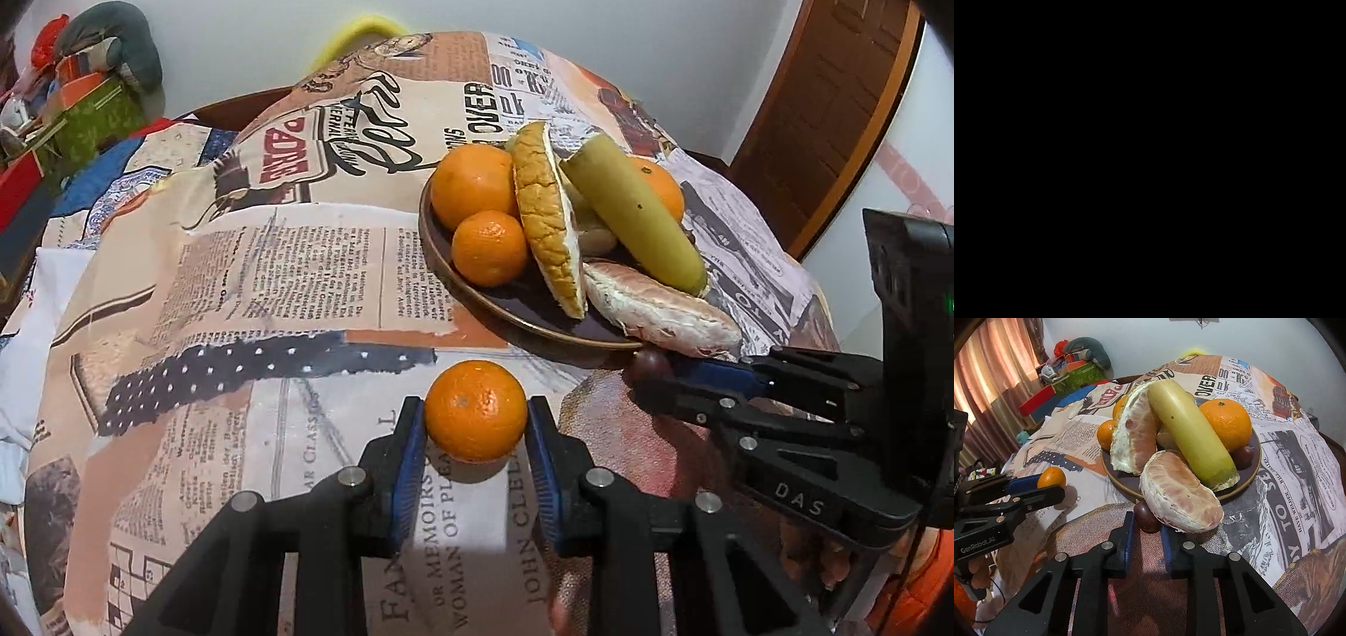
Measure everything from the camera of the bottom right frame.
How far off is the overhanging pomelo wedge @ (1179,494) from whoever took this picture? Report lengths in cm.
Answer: 9.3 cm
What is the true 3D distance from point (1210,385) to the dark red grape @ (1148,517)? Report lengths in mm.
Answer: 398 mm
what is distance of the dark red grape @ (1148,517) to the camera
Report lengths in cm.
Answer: 11.2 cm
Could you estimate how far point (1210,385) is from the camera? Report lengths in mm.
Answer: 327 mm
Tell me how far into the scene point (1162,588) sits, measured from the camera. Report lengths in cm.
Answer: 8.8 cm
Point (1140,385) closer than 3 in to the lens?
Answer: no
